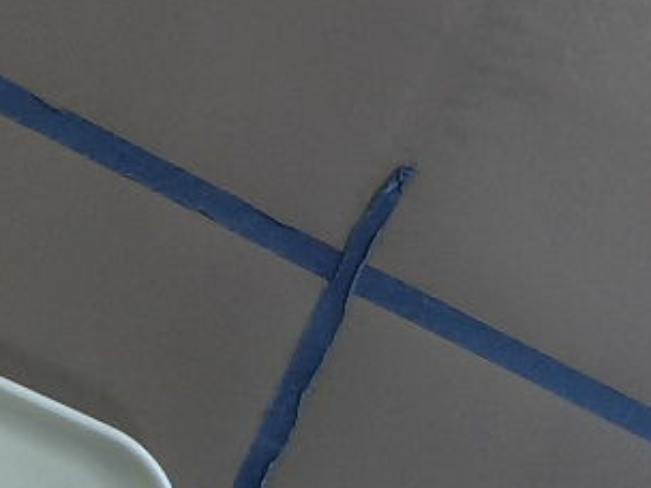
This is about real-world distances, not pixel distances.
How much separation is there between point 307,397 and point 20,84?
0.125m

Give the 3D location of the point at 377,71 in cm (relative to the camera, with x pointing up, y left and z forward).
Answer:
(5.4, -1.6, 31.3)

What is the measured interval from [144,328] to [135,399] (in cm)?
2.1

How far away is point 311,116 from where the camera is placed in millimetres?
307

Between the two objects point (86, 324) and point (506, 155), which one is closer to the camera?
point (86, 324)

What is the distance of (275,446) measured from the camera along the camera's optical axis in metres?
0.296

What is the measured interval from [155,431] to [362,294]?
75 mm

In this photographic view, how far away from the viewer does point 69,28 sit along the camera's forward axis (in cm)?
28.9

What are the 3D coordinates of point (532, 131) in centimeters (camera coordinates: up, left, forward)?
(3.6, -6.6, 32.5)

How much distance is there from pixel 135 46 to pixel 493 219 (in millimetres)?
124

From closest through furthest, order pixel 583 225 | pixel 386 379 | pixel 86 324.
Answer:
1. pixel 86 324
2. pixel 386 379
3. pixel 583 225

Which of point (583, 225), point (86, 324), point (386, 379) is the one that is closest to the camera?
point (86, 324)

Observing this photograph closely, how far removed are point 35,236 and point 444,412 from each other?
13.5 cm

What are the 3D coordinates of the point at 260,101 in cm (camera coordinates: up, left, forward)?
(4.3, 2.0, 30.3)

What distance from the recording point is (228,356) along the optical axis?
29.5 cm

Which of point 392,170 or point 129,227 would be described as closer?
point 129,227

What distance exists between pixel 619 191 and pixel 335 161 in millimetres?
97

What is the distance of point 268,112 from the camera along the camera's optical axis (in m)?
0.303

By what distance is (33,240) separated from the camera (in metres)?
0.282

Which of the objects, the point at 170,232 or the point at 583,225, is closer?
the point at 170,232

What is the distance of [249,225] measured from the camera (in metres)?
0.299

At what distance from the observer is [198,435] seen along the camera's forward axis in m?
0.291

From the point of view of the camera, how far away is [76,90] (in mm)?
289
